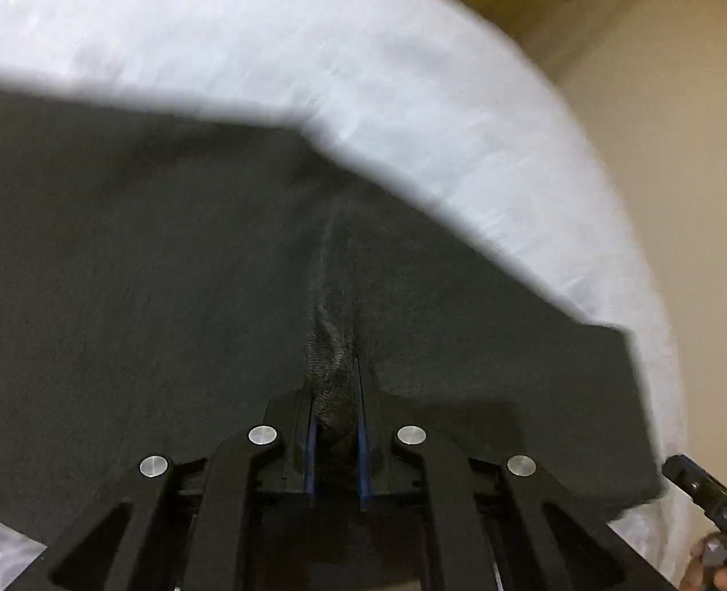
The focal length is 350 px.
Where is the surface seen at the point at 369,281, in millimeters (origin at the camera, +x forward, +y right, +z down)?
(166, 3, -7)

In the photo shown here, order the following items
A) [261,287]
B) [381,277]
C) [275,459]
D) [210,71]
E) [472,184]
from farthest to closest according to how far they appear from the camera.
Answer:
[472,184] > [210,71] > [381,277] > [261,287] > [275,459]

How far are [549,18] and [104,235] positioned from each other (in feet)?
12.14

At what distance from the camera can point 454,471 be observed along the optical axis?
6.6 cm

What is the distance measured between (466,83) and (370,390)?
471 mm

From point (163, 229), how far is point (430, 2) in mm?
1026

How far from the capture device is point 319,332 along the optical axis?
0.470ft

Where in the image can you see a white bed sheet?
[281,37]

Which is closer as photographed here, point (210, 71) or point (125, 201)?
point (125, 201)

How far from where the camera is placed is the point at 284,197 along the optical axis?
0.17 meters

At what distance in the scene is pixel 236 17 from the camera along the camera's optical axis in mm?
243

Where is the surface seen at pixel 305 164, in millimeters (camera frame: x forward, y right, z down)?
(185, -31, -73)

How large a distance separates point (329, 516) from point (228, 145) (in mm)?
179

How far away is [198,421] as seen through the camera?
108 millimetres

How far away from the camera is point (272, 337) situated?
0.14 meters

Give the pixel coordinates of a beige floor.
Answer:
(683, 122)

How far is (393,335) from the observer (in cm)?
15.8

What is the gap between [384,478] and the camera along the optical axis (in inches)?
2.69

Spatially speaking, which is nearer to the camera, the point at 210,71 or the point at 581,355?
the point at 210,71
